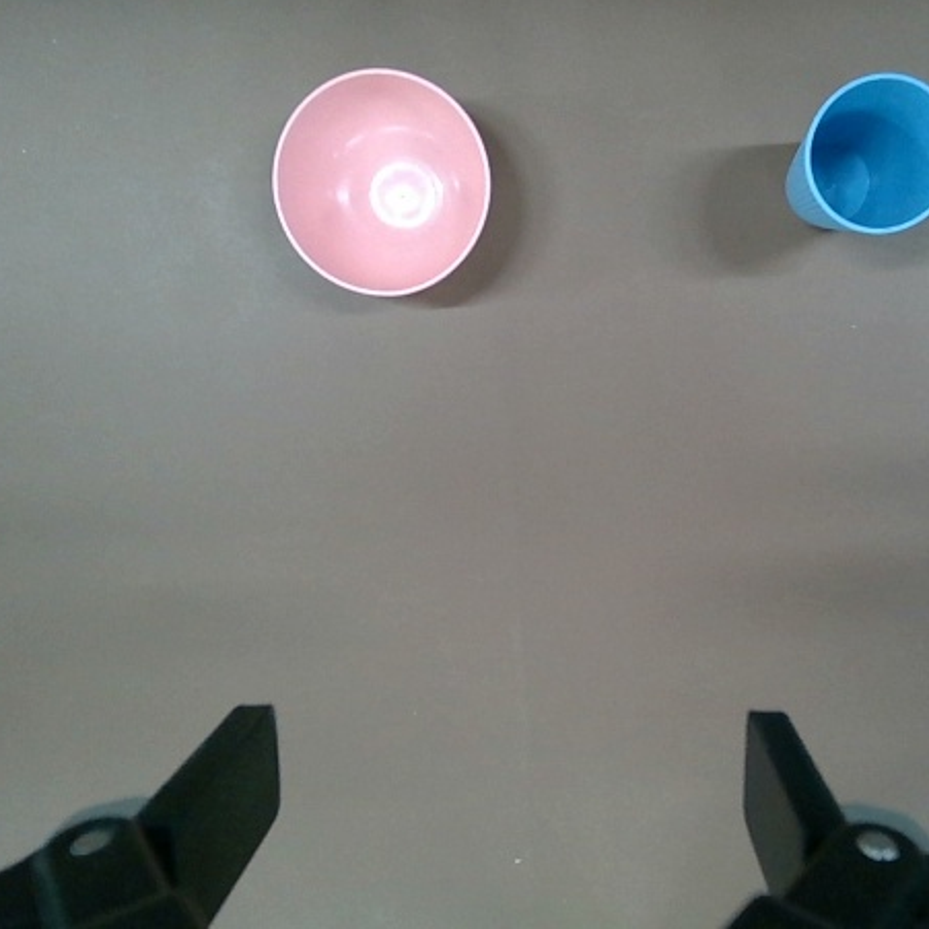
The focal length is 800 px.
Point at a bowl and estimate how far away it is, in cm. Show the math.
Pixel: (382, 161)
Edges: (302, 102), (460, 260)
Apparent size = sqrt((460 - 302)^2 + (260 - 102)^2) = 223 px
Real size: about 13.4 cm
Depth = focal length * real size / apparent size = 800 * 13.4 / 223 = 48.1 cm
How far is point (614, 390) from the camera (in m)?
0.555
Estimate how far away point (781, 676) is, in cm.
58.4
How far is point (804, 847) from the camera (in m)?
0.113
